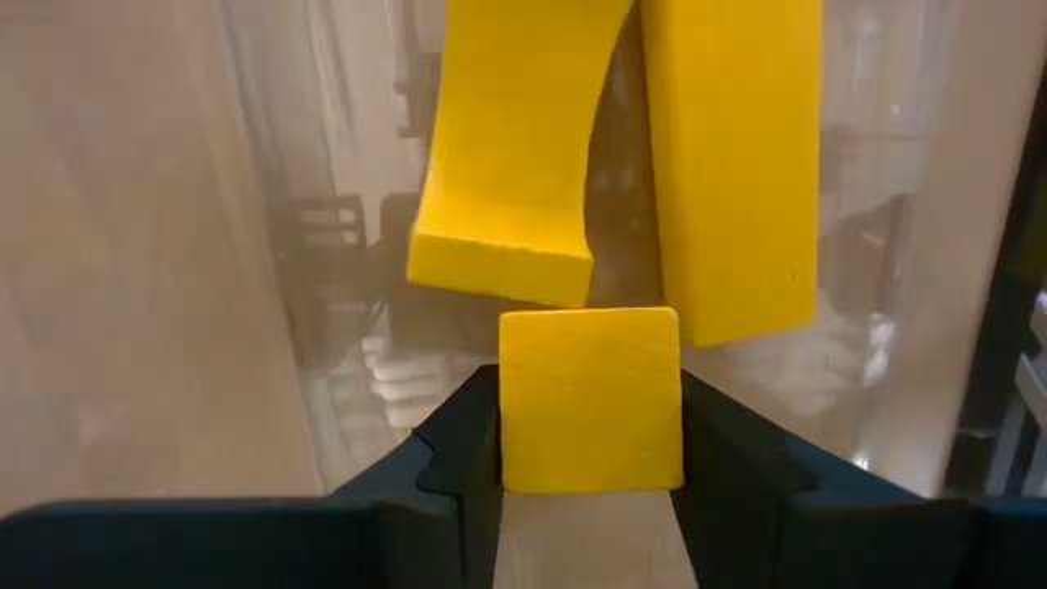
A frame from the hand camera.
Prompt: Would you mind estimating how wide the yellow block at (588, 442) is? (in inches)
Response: 1.2 in

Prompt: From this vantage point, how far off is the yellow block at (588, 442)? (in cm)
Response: 8.7 cm

